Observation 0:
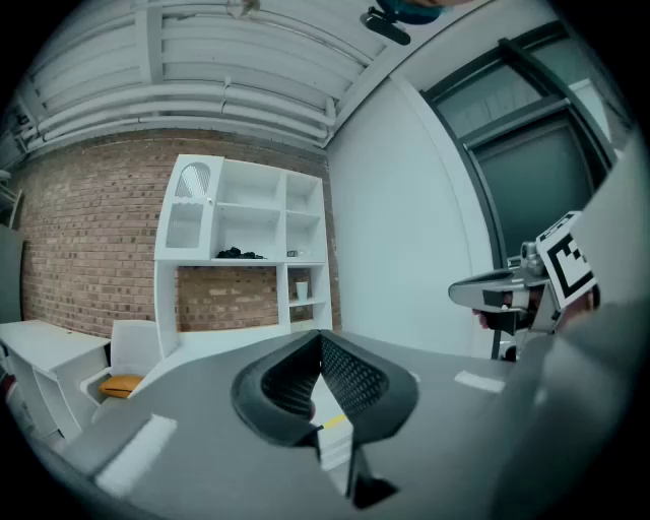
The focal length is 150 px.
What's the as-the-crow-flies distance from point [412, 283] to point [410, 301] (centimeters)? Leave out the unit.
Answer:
10.8
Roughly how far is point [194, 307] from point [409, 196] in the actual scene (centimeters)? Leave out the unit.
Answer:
156.7
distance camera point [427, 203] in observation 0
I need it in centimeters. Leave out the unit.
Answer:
74.9
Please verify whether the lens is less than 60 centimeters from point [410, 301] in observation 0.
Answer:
No.
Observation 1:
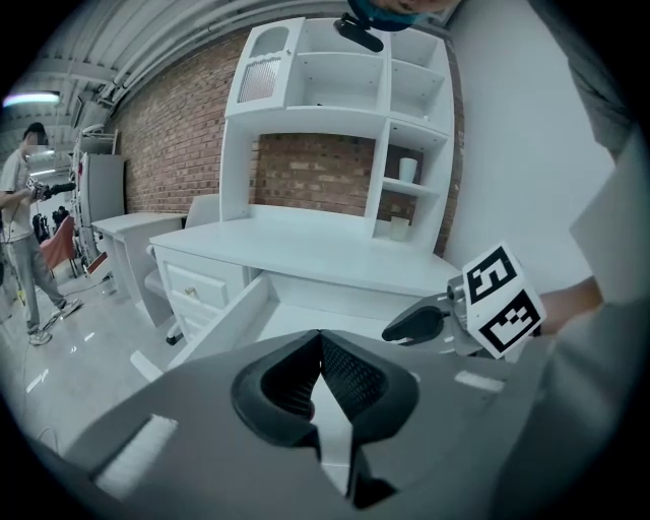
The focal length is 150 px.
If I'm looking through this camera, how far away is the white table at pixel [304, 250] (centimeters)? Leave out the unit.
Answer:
39.8
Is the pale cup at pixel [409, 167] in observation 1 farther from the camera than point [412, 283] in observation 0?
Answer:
No.
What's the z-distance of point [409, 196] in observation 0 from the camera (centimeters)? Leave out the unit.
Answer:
84.9
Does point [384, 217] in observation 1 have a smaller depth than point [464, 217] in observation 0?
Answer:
No.
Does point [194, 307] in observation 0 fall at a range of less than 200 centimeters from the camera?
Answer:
Yes.
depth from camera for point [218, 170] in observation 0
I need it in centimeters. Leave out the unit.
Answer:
72.9
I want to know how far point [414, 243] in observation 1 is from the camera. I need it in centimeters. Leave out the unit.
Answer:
68.5
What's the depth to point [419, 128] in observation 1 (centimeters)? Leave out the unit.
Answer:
42.6
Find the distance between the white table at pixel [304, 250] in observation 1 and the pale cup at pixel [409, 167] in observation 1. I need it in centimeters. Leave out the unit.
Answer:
58.2
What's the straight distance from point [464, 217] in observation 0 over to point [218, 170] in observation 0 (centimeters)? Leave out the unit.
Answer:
135.3
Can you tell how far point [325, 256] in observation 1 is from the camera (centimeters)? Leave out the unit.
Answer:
37.7
